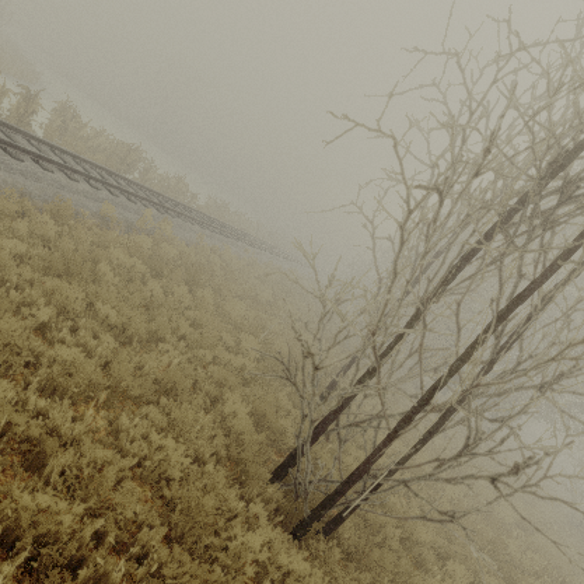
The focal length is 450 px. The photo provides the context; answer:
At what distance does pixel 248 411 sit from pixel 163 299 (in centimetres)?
346

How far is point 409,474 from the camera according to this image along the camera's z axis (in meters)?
10.9

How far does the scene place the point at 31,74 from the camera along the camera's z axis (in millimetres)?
29088

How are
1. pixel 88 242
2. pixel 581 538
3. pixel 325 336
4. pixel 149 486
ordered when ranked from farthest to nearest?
pixel 581 538, pixel 325 336, pixel 88 242, pixel 149 486

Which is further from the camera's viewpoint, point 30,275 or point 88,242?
point 88,242

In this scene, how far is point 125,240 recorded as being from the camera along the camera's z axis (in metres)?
11.2

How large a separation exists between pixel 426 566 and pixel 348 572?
2.76 metres

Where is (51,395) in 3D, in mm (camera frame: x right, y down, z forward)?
(-2899, 1240, 5105)

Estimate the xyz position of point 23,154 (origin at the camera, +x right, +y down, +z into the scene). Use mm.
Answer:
(-6681, -3399, 10472)

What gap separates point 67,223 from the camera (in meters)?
9.71

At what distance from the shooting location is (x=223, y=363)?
942 cm

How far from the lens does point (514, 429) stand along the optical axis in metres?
6.63

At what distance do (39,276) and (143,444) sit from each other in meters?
3.62

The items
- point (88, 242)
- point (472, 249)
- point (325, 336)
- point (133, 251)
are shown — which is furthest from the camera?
point (325, 336)

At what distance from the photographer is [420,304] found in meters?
5.99

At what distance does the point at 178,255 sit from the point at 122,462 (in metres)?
9.78

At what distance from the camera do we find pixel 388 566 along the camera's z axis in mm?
6629

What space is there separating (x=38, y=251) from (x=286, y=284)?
18842 millimetres

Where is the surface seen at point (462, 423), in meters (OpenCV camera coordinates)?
(2.43, 1.91, 6.79)

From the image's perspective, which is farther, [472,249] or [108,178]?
[108,178]

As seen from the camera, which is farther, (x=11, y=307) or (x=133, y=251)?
(x=133, y=251)

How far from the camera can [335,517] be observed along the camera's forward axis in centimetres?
659

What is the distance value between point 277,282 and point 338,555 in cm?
1932
